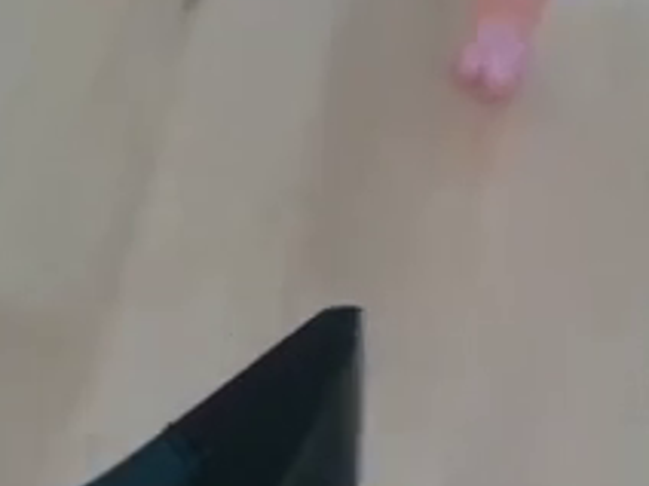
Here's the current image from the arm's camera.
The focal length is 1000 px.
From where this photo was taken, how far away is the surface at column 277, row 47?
The range from the camera to the surface at column 277, row 47 is 32.9 cm.
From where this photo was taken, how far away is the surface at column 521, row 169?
The range from the camera to the surface at column 521, row 169 is 31.1 cm.
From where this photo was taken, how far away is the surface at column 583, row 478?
The range from the camera to the surface at column 583, row 478 is 25.8 cm.
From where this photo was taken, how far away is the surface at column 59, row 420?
The range from the camera to the surface at column 59, row 420 is 25.6 cm.
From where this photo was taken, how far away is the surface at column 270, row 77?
The range from the camera to the surface at column 270, row 77 is 32.2 cm.
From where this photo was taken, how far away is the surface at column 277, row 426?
The range from the camera to the surface at column 277, row 426 is 7.8 cm.
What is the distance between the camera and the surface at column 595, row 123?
The range from the camera to the surface at column 595, row 123 is 32.4 cm.
